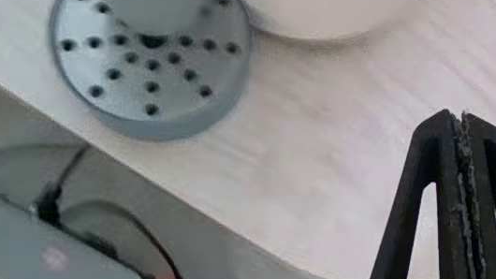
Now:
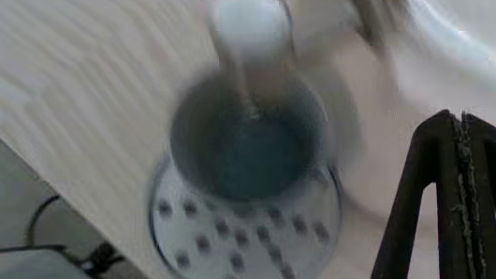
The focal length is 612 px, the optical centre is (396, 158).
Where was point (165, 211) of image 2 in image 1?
[70, 49]
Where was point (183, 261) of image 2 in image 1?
[98, 92]
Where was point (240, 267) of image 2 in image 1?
[156, 92]
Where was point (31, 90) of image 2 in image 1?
out of view
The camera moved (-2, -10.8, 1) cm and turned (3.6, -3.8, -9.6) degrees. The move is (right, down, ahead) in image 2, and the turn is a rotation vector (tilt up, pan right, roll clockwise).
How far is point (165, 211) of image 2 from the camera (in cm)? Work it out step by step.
Same point in image 1: (70, 49)
Lens distortion: small
With the camera's turn undone = (70, 49) rotated by (-3.6, 3.8, 9.6) degrees = (142, 44)
Parallax in y = 44 − 211 = -167 px
Pixels from centre = 44 − 158 = -114 px
Depth = (focal length × move down − pixels from centre × move ahead) / parallax = (612 × (-10.8) − (-114) × 1) / (-167) = (-6609.6 − (-114)) / (-167) = -6495.6 / (-167) = 38.9 cm
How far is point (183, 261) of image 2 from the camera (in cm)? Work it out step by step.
Same point in image 1: (98, 92)
Lens distortion: small
With the camera's turn undone = (98, 92) rotated by (-3.6, 3.8, 9.6) degrees = (160, 88)
Parallax in y = 88 − 261 = -173 px
Pixels from centre = 88 − 158 = -70 px
Depth = (focal length × move down − pixels from centre × move ahead) / parallax = (612 × (-10.8) − (-70) × 1) / (-173) = (-6609.6 − (-70)) / (-173) = -6539.6 / (-173) = 37.8 cm
